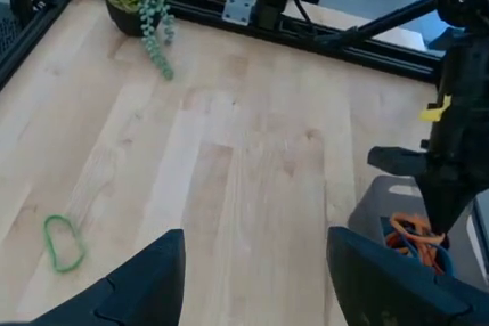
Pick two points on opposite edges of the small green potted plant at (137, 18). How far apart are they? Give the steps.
Physical size ≈ 10.6 cm
Edges: (110, 16), (174, 22)
Size in pixels = sqrt((174 - 110)^2 + (22 - 16)^2) = 64 px
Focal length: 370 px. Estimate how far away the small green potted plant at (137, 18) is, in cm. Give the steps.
Distance from the camera = focal length * physical size / size in pixels = 370 * 10.6 / 64 = 61.3 cm
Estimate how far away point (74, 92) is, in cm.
54.9
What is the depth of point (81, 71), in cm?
57.6
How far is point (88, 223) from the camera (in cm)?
43.6
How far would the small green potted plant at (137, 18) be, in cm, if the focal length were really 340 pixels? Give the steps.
Distance from the camera = focal length * physical size / size in pixels = 340 * 10.6 / 64 = 56.3 cm
